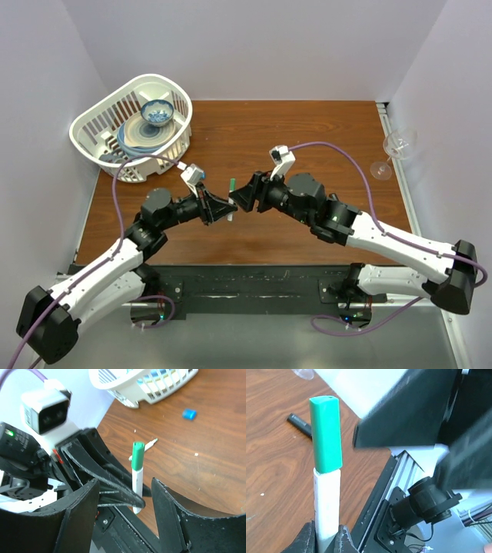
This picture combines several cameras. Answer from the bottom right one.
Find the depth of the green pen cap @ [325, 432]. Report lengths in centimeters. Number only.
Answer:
9.7
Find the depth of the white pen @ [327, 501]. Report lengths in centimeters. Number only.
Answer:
11.3
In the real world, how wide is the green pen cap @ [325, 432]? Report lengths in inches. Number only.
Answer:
0.5
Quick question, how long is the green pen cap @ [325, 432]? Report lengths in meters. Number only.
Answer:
0.031
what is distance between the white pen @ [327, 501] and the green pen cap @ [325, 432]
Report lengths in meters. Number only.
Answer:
0.033
